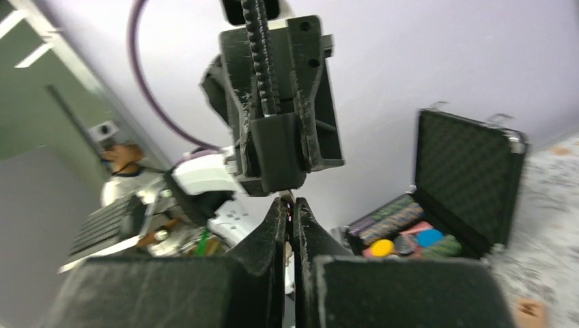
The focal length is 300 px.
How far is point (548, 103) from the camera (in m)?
0.712
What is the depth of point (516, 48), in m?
0.663
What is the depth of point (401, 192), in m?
0.808
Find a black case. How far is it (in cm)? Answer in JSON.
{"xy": [471, 152], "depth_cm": 53.4}
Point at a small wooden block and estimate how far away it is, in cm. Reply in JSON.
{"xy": [531, 309], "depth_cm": 40.2}
